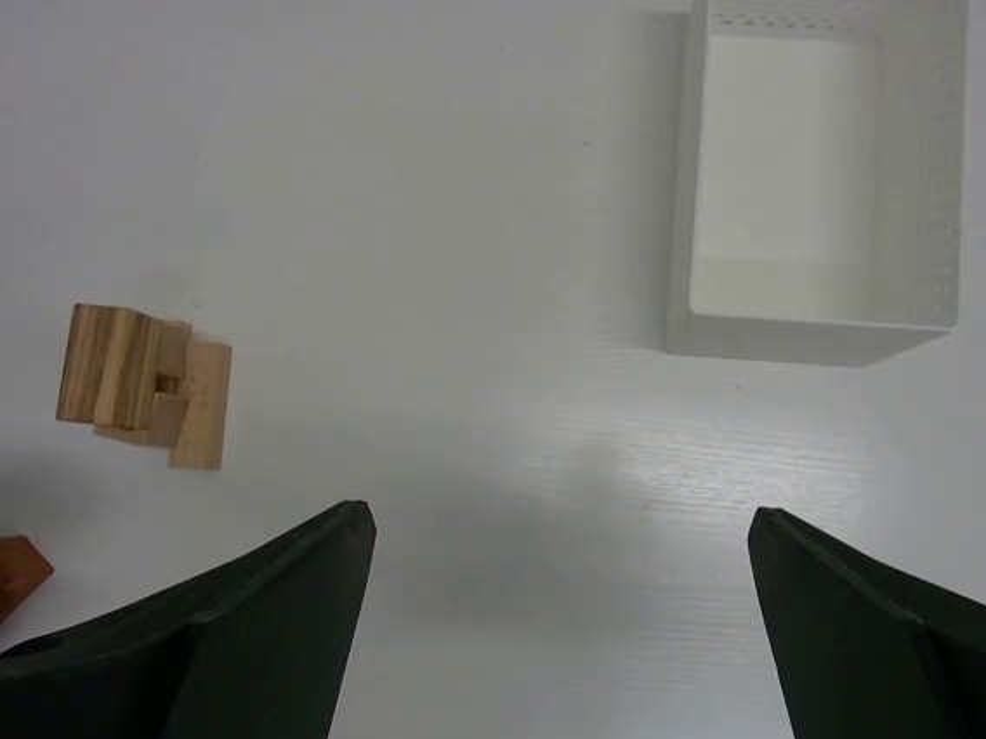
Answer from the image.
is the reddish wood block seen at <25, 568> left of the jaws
yes
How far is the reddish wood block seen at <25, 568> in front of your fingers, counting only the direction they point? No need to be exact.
Roughly 4 in ahead of the tips.
